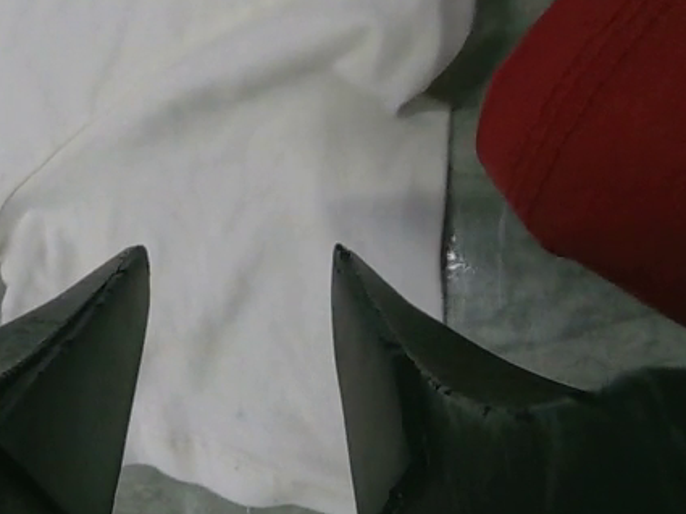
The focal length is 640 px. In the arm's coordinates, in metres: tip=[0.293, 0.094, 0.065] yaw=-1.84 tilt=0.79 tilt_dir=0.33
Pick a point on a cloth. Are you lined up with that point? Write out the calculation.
Cloth: at (44, 36)
Going straight down, the gripper lands at: (331, 209)
Gap right in the picture ≈ -0.115 m
Gap up in the picture ≈ 0.050 m
Picture right, in the arm's axes = (cos(yaw), sin(yaw)) = (cos(-1.84), sin(-1.84)) = (-0.266, -0.964)
Picture up, in the arm's axes = (-sin(yaw), cos(yaw)) = (0.964, -0.266)
Move = gap right × picture right + gap up × picture up = -0.115 × (-0.266, -0.964) + 0.050 × (0.964, -0.266) = (0.079, 0.098) m
Goal = tip + move = (0.293, 0.094) + (0.079, 0.098) = (0.372, 0.192) m
Length of the move = √(0.079² + 0.098²) = 0.126 m
Lined up (within 0.02 m)? 0.126 ≥ 0.02, so no
